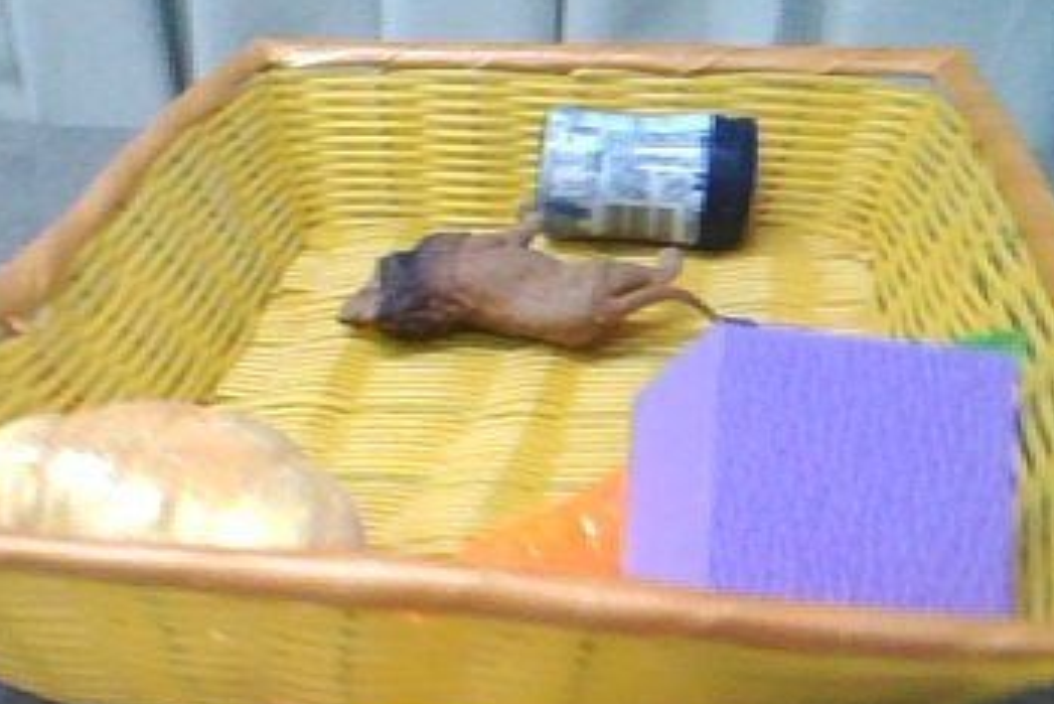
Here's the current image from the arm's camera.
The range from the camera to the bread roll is 12.9 inches.
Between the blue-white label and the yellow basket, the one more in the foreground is the yellow basket.
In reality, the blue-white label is 2.3 inches wide.
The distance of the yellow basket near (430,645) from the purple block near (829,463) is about 3.3 inches.
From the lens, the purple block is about 11.2 inches away.
